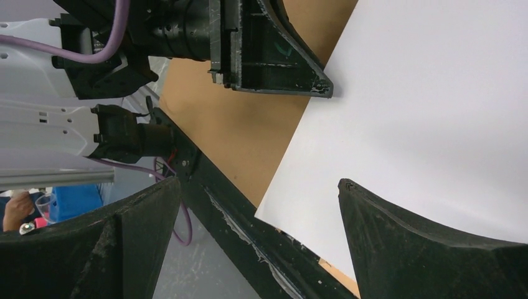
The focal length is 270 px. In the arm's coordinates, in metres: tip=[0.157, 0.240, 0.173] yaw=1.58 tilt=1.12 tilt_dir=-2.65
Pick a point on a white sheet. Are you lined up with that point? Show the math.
White sheet: pixel (416, 132)
Going straight down, the gripper lands at: (373, 174)
Offset right in the picture ≈ 0.037 m
Offset up in the picture ≈ 0.038 m
Picture right, in the arm's axes = (cos(yaw), sin(yaw)) = (cos(1.58), sin(1.58)) = (-0.009, 1.000)
Picture up, in the arm's axes = (-sin(yaw), cos(yaw)) = (-1.000, -0.009)
Move = offset right × picture right + offset up × picture up = 0.037 × (-0.009, 1.000) + 0.038 × (-1.000, -0.009) = (-0.038, 0.037) m
Target = tip + move = (0.157, 0.240) + (-0.038, 0.037) = (0.119, 0.277) m
Distance to move = √((-0.038)² + 0.037²) = 0.053 m
Lined up (within 0.02 m)? 0.053 ≥ 0.02, so no
